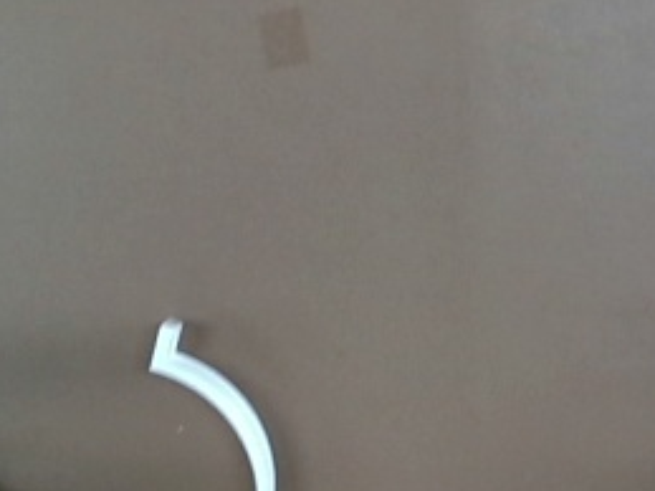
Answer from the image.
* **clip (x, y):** x=264, y=477
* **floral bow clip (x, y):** Floral bow clip not visible.
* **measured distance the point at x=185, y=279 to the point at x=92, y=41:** 5 in.
